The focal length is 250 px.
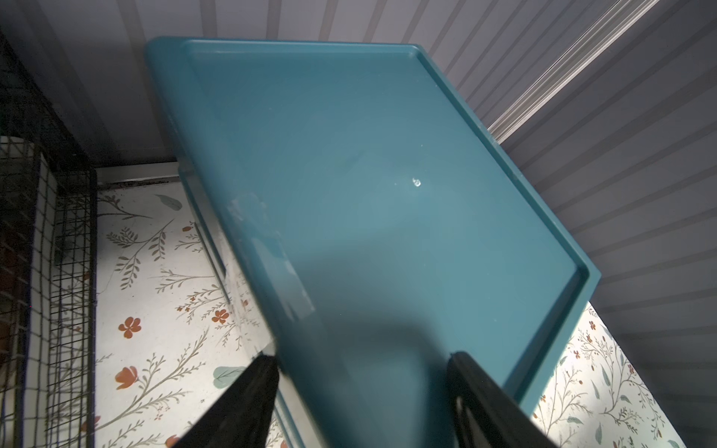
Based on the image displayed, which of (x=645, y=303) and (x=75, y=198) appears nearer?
(x=75, y=198)

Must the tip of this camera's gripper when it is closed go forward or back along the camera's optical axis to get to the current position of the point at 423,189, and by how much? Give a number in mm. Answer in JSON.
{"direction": "forward", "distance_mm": 34}

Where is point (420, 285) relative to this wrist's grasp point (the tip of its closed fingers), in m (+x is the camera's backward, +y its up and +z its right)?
(-0.007, 0.027, 0.026)

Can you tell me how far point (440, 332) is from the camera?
9.7 cm

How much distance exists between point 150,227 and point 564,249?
37.6 centimetres

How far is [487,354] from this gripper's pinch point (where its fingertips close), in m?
0.05

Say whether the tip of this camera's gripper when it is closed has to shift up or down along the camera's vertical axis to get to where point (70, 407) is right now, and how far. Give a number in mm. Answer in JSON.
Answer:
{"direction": "down", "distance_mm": 85}

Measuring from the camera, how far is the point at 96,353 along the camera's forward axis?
0.715ft

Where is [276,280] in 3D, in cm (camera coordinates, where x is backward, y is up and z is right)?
(-7.7, -1.7, -2.5)

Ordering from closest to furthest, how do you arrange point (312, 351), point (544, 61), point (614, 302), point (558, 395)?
point (312, 351), point (558, 395), point (544, 61), point (614, 302)

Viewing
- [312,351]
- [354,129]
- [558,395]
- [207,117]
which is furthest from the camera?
[558,395]

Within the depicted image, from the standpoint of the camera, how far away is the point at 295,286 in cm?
7.9

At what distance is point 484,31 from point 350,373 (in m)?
0.46

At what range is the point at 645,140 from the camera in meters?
0.44

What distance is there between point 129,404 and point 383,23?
43.5 cm

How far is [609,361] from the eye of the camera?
1.449 feet

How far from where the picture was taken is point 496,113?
1.895 feet

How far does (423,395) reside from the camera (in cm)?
8.4

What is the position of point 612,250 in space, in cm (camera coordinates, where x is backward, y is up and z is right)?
(-50.7, -5.2, 52.0)

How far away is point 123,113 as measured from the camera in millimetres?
262

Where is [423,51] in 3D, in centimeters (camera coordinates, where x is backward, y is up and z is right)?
(-19.7, 12.6, 5.2)

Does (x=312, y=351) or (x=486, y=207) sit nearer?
(x=312, y=351)

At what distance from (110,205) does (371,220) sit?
1.042 ft

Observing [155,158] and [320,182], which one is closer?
[320,182]

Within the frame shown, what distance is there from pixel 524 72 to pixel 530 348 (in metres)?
0.55

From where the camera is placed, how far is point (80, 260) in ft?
0.78

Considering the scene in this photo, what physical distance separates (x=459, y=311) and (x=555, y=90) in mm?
638
